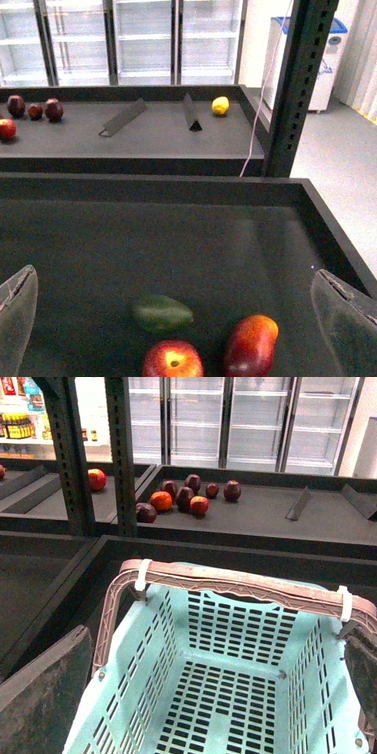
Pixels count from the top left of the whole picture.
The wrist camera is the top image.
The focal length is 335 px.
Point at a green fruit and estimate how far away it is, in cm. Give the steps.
Position in the image: (162, 314)
Edges: (133, 314), (193, 314)
Apparent span = 193 - 133 = 60 px
Actual span ≈ 9.6 cm
Distance from the camera = focal length * actual span / apparent span = 335 * 9.6 / 60 = 53.6 cm
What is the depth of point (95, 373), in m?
0.476
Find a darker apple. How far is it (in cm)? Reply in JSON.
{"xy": [252, 349], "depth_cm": 46.1}
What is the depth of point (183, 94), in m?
1.527
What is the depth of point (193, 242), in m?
0.728
